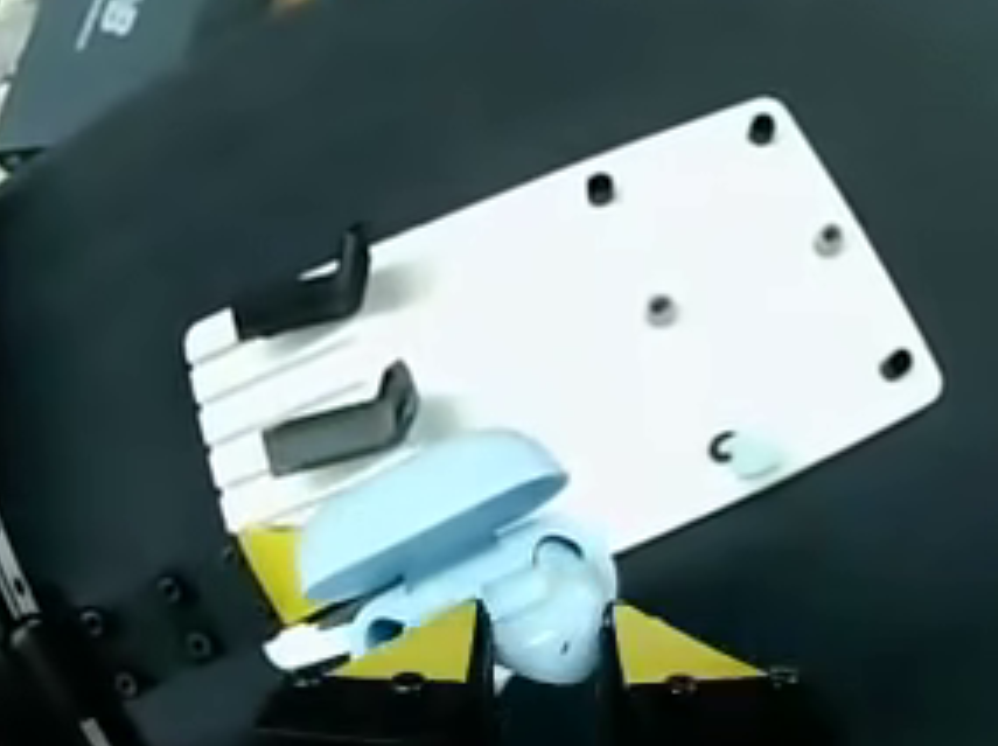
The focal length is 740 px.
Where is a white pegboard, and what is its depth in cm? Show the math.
Location: (698, 306)
Opposite edges: (486, 199), (626, 547)
Apparent size = sqrt((626 - 486)^2 + (547 - 199)^2) = 375 px
True size ≈ 15.8 cm
Distance = focal length * true size / apparent size = 740 * 15.8 / 375 = 31.2 cm
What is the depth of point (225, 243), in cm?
33.8
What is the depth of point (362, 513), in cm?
10.9
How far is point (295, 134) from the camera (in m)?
0.355
